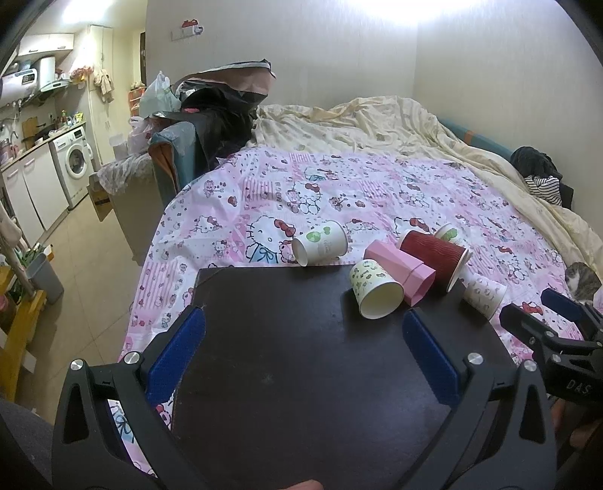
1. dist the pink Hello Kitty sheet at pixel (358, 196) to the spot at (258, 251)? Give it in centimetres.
33.5 cm
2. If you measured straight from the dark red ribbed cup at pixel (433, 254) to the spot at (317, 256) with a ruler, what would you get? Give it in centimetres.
20.4 cm
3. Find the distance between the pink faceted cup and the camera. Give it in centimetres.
33.4 cm
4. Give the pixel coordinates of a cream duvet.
(377, 121)
